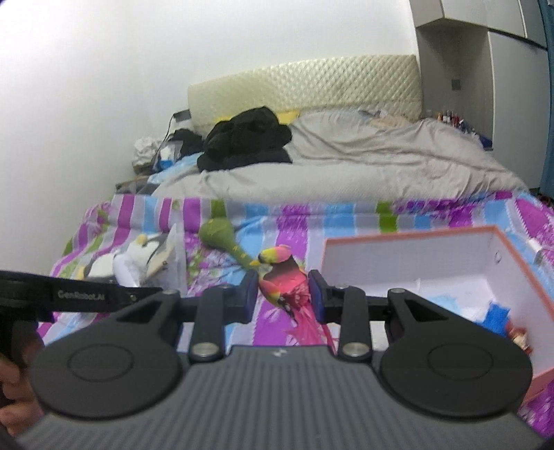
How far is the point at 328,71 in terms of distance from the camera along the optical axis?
5.649ft

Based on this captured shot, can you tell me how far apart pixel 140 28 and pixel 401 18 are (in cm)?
236.9

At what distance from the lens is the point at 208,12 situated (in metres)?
1.643

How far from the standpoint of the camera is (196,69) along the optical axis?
6.283 ft

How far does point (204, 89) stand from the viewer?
1.936m

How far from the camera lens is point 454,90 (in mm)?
1594

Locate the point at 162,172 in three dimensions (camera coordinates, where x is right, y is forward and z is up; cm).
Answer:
(-79.2, 158.4, 28.8)

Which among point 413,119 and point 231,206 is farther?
point 413,119

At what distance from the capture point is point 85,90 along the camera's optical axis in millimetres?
1327

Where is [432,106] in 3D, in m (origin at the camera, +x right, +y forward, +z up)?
(1.252, 1.700, 0.900)

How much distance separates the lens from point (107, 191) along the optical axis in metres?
1.649

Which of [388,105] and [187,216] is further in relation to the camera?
[388,105]

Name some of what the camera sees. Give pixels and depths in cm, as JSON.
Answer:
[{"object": "grey duvet", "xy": [381, 167], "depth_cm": 77.6}]

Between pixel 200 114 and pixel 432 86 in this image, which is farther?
pixel 200 114

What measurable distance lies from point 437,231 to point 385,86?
1723 mm

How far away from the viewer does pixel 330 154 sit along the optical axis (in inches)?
40.36

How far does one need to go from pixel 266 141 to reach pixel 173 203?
20.30 inches

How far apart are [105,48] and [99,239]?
5.750 ft
